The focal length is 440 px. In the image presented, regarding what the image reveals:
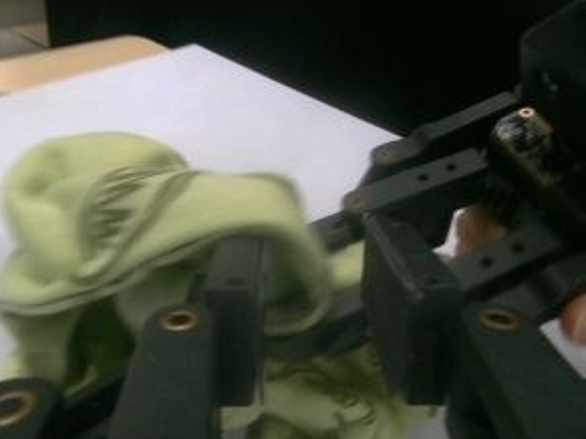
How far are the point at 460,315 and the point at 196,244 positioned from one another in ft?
0.218

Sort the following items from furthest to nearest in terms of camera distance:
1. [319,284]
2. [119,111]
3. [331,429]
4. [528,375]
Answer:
1. [119,111]
2. [331,429]
3. [319,284]
4. [528,375]

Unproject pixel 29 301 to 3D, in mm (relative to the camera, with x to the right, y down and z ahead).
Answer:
(-80, 25, 127)

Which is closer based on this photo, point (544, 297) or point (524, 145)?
point (544, 297)

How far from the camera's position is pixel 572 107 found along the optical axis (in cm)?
14.3

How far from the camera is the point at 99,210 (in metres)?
0.137

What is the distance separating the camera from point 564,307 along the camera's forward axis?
0.437 feet

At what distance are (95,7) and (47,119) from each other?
42.25 inches

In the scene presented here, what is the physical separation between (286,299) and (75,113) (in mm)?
324

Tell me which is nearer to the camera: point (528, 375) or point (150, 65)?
point (528, 375)

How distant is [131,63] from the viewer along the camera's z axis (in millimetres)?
467

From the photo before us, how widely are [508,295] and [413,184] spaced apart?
0.049 metres

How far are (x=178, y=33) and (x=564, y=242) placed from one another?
1294 millimetres

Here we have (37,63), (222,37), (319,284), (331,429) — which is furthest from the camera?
(222,37)

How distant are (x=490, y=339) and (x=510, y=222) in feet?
0.352

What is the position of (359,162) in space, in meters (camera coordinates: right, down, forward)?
(0.063, -0.055, 0.422)

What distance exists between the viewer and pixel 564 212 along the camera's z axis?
0.141m

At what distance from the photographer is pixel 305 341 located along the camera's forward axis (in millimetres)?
131

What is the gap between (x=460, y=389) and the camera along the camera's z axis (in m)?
0.073

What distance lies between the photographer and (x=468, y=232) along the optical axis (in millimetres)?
178

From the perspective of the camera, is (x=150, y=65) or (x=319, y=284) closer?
(x=319, y=284)

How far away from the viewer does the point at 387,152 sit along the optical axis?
172 mm

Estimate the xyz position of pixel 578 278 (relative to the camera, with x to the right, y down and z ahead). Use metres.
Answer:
(0.082, 0.017, 0.128)
